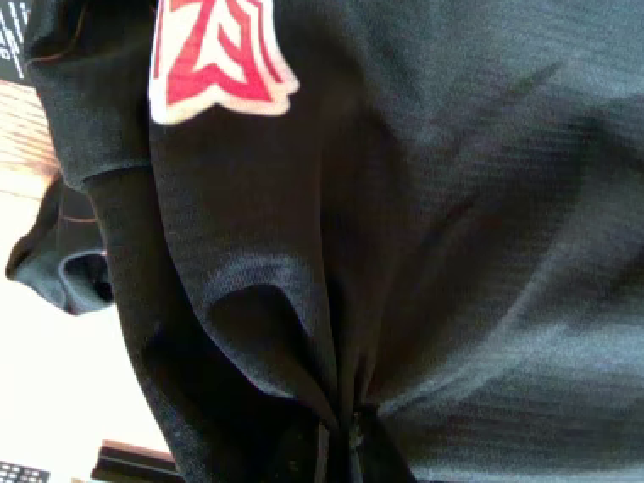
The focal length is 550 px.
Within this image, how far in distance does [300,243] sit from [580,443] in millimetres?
126

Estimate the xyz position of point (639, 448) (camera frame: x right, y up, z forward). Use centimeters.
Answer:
(10.9, -7.1, 18.5)

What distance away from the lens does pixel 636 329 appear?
0.554ft

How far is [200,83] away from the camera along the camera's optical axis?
0.402 ft

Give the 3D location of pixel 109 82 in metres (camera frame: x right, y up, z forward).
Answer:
(-0.048, 0.036, 0.127)

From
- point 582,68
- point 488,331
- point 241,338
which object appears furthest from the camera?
point 488,331

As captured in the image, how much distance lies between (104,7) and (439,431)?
150 millimetres

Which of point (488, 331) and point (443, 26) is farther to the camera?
point (488, 331)

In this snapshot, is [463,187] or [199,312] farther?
[463,187]

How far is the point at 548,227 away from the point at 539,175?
0.051ft

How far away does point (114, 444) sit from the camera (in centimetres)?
32.6

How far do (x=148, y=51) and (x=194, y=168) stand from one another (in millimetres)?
29

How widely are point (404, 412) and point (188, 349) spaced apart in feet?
0.254

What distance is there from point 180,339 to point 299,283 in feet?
0.095

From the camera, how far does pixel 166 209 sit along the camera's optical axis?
12.3 cm

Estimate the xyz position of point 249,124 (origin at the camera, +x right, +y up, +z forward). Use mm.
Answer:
(-16, 27, 127)

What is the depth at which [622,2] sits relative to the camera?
0.420 ft

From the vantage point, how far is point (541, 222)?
0.158m

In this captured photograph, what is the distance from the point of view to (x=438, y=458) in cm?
17.3

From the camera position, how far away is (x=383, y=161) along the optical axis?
5.81 inches

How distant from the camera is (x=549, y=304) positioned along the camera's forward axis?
16.3 centimetres

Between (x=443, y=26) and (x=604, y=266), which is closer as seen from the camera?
(x=443, y=26)

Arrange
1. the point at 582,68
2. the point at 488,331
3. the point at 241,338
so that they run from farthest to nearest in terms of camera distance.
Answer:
the point at 488,331
the point at 582,68
the point at 241,338
